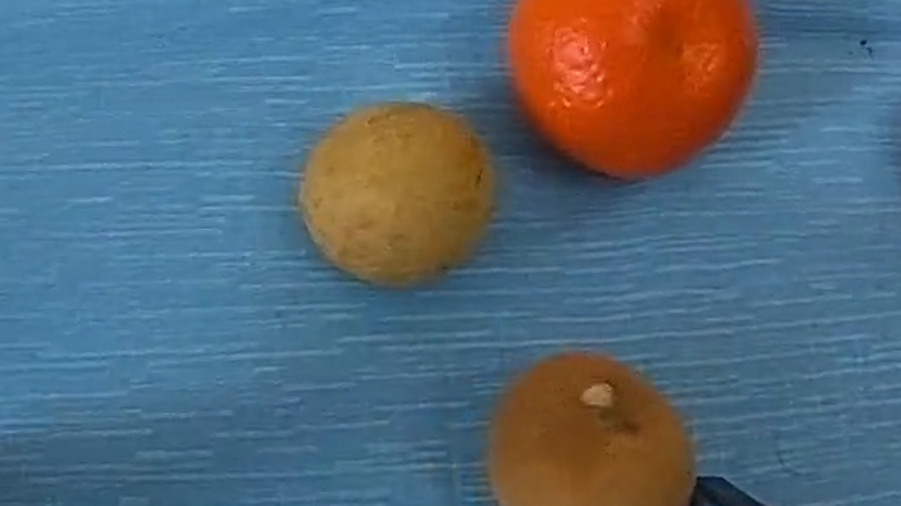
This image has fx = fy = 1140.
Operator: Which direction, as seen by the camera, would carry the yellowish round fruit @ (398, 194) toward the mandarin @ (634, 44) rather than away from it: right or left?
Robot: right
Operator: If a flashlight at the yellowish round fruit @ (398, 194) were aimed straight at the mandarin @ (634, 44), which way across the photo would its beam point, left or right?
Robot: right
